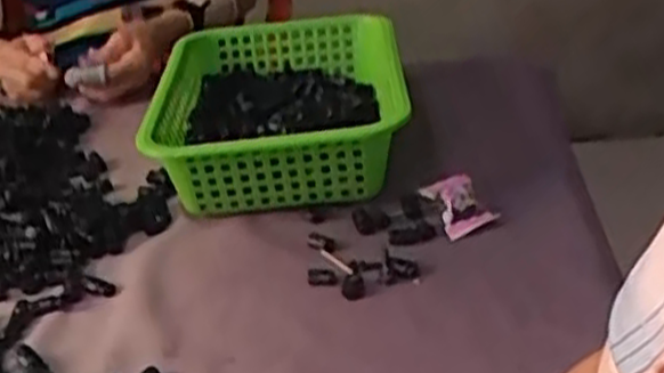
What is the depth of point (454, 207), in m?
0.690
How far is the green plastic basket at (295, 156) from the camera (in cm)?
83.6
